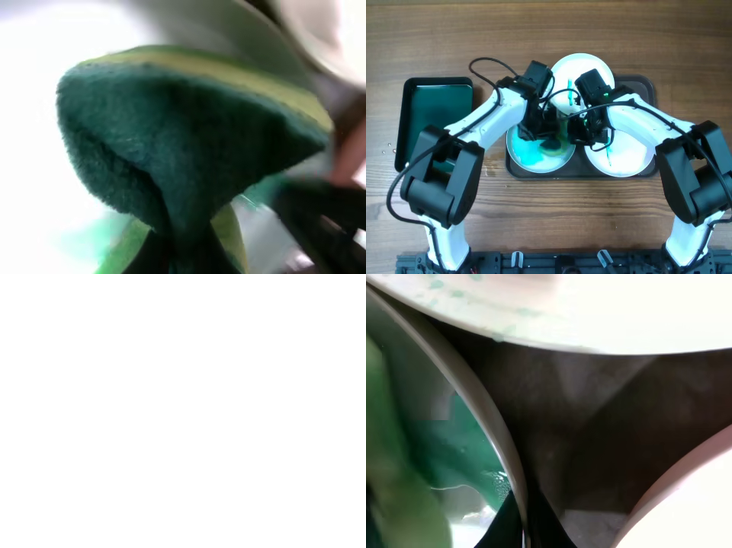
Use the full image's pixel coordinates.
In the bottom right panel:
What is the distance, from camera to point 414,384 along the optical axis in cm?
8.1

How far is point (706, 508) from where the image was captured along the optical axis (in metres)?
0.066

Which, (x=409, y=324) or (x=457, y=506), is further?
(x=457, y=506)

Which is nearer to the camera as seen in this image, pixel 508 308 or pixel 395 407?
pixel 508 308

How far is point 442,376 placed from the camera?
0.078 m

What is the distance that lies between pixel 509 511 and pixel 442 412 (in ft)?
0.133

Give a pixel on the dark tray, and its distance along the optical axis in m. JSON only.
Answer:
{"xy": [590, 426], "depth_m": 0.078}

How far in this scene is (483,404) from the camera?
0.078 meters

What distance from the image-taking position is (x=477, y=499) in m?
0.101

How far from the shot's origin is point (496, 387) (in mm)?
82

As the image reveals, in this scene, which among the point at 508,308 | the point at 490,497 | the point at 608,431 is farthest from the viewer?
the point at 490,497

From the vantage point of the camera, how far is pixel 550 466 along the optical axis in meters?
0.090

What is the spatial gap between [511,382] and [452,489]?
5.4 cm

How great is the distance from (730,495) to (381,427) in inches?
4.17

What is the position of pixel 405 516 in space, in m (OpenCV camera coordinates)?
(-0.057, 0.042, 0.093)

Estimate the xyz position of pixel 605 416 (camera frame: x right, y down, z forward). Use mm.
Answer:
(17, 1, 76)

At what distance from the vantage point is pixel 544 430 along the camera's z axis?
8.4cm

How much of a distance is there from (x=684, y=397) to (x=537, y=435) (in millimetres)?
45
